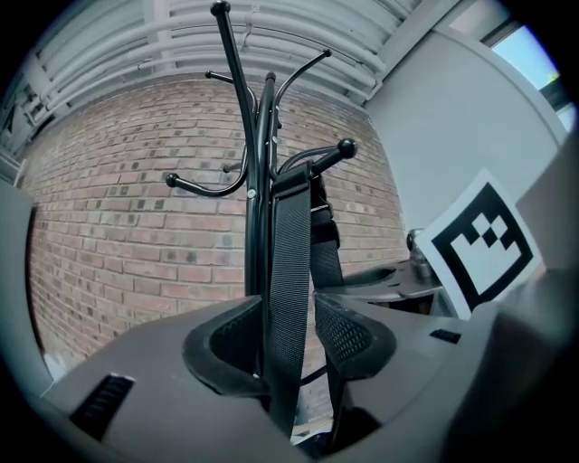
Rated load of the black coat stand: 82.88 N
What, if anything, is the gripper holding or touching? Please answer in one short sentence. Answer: The dark strap is between the gripper's fingers, although it is not clear whether they are touching it.
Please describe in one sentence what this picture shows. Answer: A wide-angle view from a gripper shows a black coat stand with ball-tipped hooks and a hanging dark strap, in front of a brick wall with white pipes overhead.
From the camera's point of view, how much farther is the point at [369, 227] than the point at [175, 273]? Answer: 275 mm
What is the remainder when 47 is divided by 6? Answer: The remainder is 5.
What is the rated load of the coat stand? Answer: 82.88 N
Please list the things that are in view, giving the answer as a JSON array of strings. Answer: ["coat stand", "dark strap", "brick wall", "white pipes", "black and white square marker", "gripper fingers", "light-coloured wall"]
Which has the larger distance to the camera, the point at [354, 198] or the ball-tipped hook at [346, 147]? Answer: the point at [354, 198]
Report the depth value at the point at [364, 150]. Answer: 771 mm
